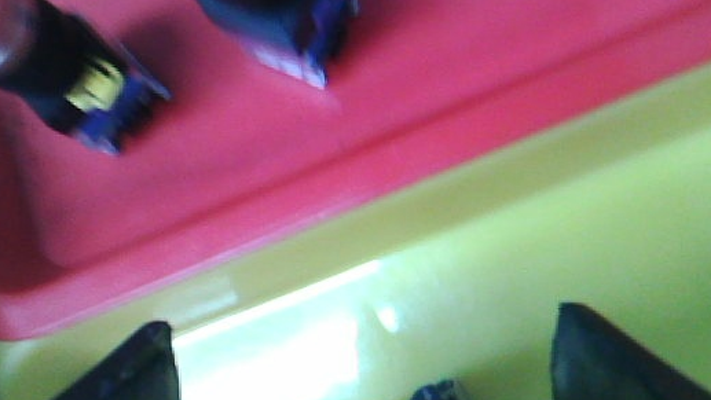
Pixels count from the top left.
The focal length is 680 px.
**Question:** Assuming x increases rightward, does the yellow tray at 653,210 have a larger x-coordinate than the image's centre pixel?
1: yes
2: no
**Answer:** 1

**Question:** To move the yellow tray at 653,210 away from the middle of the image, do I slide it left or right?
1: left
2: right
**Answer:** 2

